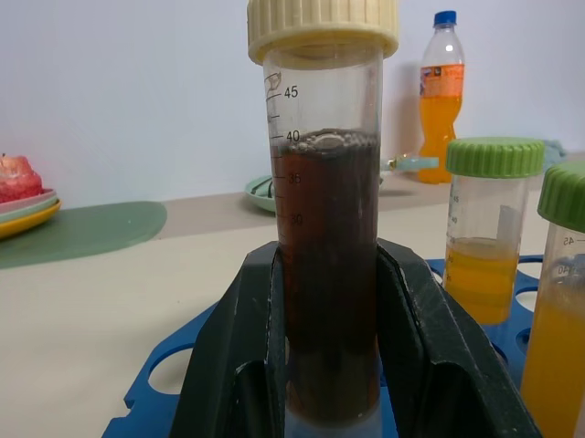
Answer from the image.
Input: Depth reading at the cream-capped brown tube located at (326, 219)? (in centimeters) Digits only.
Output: 7.6
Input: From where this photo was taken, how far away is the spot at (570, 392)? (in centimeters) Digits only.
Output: 9.4
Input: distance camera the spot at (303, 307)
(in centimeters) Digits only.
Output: 8.3
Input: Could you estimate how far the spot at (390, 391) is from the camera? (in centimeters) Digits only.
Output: 7.4
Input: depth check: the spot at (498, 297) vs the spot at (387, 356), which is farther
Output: spot at (498, 297)
